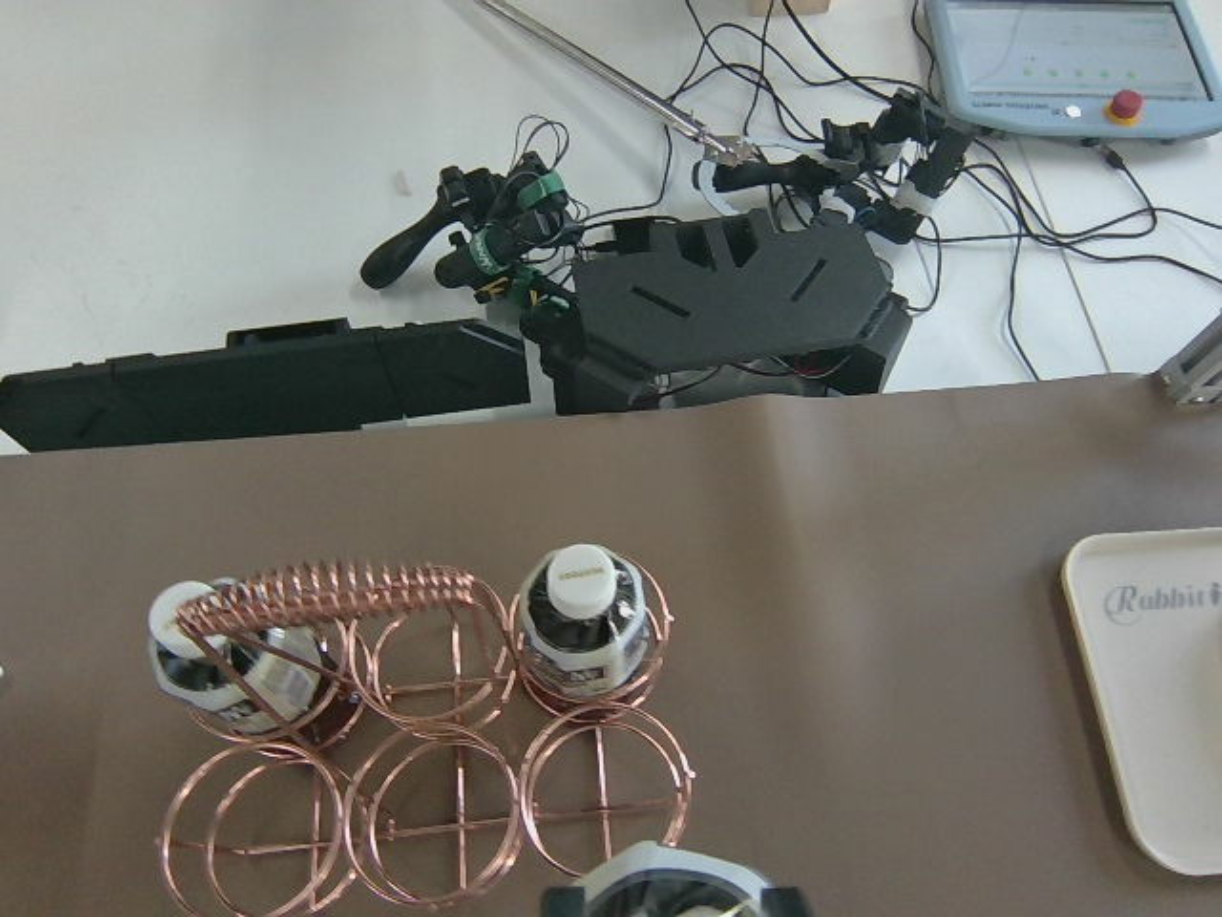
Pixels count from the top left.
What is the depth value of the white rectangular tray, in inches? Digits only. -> 23.9
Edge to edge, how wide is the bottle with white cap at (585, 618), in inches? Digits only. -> 2.4
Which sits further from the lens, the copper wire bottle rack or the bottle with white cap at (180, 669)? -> copper wire bottle rack
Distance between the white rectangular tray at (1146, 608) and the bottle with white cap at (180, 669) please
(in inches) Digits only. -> 23.8
